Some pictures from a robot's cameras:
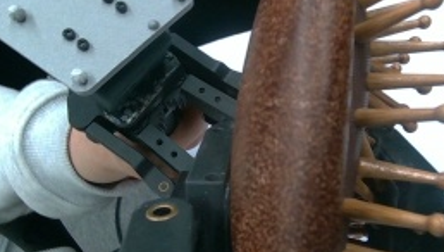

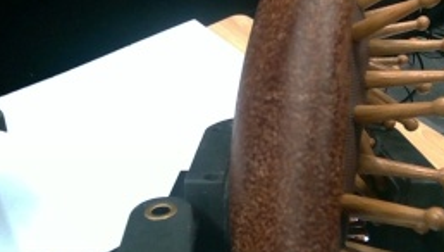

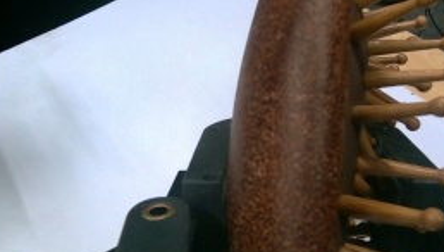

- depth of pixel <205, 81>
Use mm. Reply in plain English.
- Maybe 426 mm.
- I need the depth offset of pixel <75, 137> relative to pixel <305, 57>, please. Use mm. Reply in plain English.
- Pixel <75, 137> is farther by 349 mm.
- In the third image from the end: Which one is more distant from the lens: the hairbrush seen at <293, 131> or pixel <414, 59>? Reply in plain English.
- Probably pixel <414, 59>.
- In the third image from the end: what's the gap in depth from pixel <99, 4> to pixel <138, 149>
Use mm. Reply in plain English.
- Pixel <138, 149> sits 45 mm further back.
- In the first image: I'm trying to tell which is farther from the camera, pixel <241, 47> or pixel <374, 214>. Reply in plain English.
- Pixel <241, 47>.
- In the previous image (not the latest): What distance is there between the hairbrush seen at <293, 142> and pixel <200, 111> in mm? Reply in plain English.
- Looks like 440 mm.
